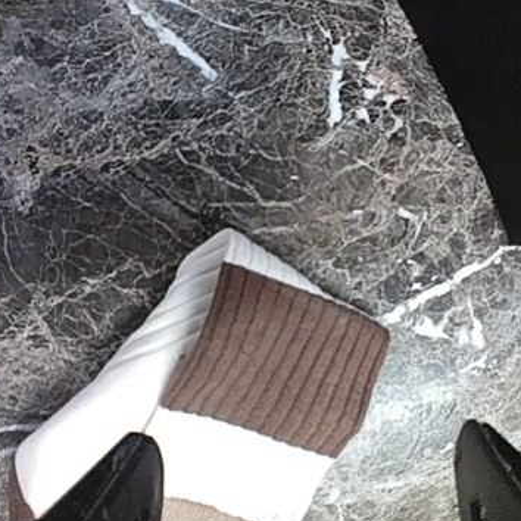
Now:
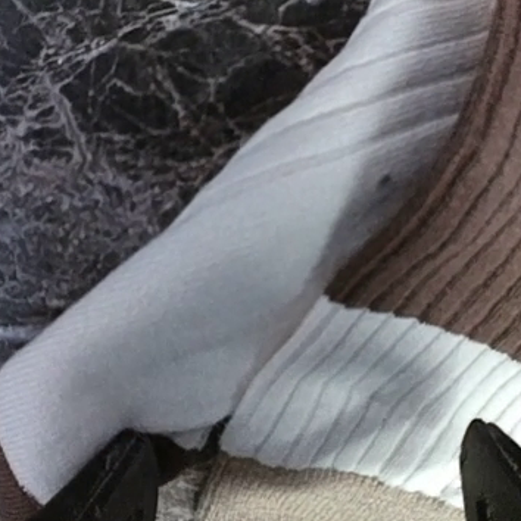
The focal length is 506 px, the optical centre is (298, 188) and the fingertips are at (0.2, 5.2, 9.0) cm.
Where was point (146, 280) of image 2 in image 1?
[88, 401]
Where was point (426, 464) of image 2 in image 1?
[238, 503]
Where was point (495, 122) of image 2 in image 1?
[214, 334]
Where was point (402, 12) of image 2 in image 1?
[186, 283]
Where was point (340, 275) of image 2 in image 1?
[164, 397]
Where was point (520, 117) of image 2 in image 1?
[230, 330]
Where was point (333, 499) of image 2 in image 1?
[189, 518]
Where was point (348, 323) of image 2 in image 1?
[174, 418]
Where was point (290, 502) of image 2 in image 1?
[166, 518]
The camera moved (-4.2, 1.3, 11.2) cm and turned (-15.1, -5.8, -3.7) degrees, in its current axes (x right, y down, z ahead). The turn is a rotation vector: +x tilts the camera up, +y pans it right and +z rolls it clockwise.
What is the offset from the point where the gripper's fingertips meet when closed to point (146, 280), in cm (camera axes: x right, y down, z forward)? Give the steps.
Match in image 1: (88, 401)
Lens distortion: too large to triangulate
Depth ≈ 7.4 cm
Right of the camera = (x − centre x) × depth / focal length = (146 − 298) × 7.4 / 506 = -2.2 cm
Down from the camera = (y − centre y) × depth / focal length = (280 − 188) × 7.4 / 506 = 1.3 cm
Offset = (right, down, depth) − fingertips = (-2.2, 1.3, 7.4) − (0.2, 5.2, 9.0) = (-2.4, -3.9, -1.6) cm
If I closed now, would that point be between the fingertips? no
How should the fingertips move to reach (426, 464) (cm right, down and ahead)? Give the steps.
Match in image 1: (238, 503)
Lens distortion: too large to triangulate
Depth ≈ 9.9 cm
Right of the camera ≈ 2.8 cm
Down from the camera ≈ 6.1 cm
Offset = (right, down, depth) − fingertips = (2.8, 6.1, 9.9) − (0.2, 5.2, 9.0) = (2.6, 0.9, 0.9) cm
If I closed now, would that point be between the fingertips? maybe
